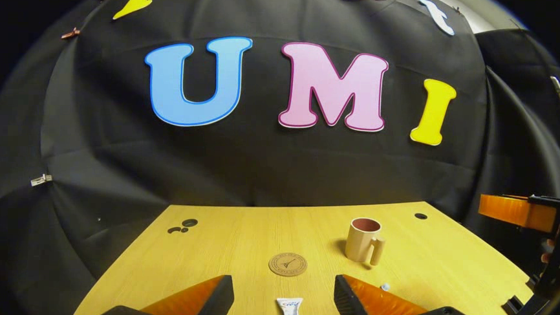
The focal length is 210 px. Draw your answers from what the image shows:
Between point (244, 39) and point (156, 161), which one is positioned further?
point (156, 161)

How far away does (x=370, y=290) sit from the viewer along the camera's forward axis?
0.099m

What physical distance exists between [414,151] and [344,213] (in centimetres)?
39.3

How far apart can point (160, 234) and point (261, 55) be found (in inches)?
26.32

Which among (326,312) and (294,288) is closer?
(326,312)

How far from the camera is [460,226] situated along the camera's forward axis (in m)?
0.546

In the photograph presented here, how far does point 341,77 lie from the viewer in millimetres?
592

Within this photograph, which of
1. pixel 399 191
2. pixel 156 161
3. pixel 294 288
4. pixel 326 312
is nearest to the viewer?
pixel 326 312

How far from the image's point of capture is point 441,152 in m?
0.693

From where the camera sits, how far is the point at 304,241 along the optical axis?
51.3 cm

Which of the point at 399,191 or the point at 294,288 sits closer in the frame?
the point at 294,288

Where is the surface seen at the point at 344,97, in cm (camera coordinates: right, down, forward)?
(19.9, -21.9, 61.2)

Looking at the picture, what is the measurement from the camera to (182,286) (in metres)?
0.307

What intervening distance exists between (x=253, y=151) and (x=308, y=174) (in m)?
0.204

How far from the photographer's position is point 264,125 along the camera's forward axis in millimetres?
623

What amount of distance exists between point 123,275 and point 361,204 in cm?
83.1

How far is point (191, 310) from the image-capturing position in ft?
0.252

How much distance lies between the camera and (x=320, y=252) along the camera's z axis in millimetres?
458

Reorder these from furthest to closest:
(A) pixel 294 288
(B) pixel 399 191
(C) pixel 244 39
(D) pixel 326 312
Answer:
1. (B) pixel 399 191
2. (C) pixel 244 39
3. (A) pixel 294 288
4. (D) pixel 326 312

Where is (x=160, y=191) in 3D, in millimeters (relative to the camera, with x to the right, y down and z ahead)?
(-444, 125, 669)

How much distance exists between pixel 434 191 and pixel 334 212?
518mm

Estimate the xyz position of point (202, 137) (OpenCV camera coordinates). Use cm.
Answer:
(-24.4, -7.7, 62.0)

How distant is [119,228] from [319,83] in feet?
2.947
